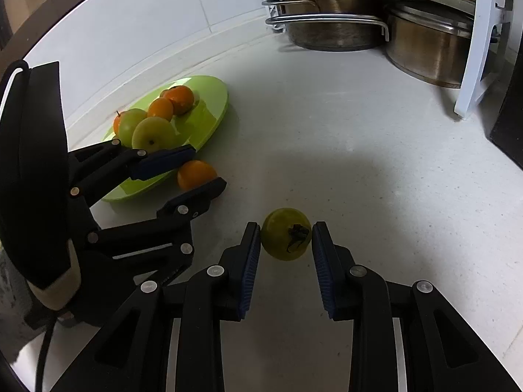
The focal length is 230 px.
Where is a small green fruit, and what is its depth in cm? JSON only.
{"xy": [285, 233], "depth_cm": 11.4}
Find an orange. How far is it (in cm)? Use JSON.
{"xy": [195, 173], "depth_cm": 16.8}
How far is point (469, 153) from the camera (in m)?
0.16
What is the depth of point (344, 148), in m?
0.19
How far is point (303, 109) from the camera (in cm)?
23.6
